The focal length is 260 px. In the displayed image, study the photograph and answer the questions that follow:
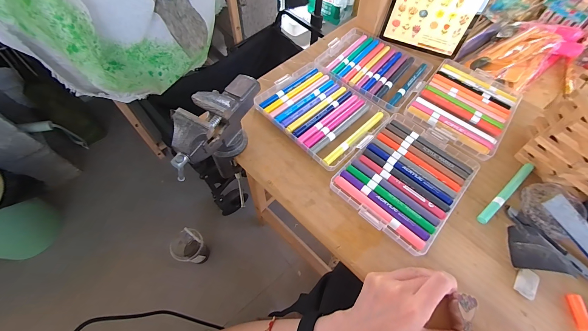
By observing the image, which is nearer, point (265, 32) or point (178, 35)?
point (178, 35)

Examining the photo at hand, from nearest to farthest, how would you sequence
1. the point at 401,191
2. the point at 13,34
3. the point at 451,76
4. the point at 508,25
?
1. the point at 401,191
2. the point at 451,76
3. the point at 13,34
4. the point at 508,25

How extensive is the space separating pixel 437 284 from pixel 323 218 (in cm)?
14.5

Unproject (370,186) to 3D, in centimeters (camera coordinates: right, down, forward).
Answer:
(10.7, 3.0, 36.1)

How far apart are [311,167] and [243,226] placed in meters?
0.632

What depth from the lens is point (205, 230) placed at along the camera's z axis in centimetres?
91.9

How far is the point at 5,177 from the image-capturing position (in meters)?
0.728

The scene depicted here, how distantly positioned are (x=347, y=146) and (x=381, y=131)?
6.3 cm

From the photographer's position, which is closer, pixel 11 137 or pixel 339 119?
pixel 339 119

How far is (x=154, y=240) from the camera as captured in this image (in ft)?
3.119

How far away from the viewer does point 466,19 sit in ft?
1.524

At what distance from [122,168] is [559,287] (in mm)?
1249

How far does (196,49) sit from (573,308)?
91.7 centimetres

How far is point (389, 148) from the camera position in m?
0.392

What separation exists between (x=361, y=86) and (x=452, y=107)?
0.158m

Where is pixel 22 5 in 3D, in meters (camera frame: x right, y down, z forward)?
(-0.529, -0.313, 0.502)

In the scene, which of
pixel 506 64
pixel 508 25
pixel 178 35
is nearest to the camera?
pixel 178 35

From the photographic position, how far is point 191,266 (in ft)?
2.941

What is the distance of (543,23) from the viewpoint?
1173 mm

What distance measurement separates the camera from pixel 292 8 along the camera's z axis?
1.472m

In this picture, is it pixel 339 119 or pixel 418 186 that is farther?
pixel 339 119

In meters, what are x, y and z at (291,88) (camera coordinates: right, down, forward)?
(-0.005, -0.135, 0.451)

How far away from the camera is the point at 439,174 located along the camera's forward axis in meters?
0.373
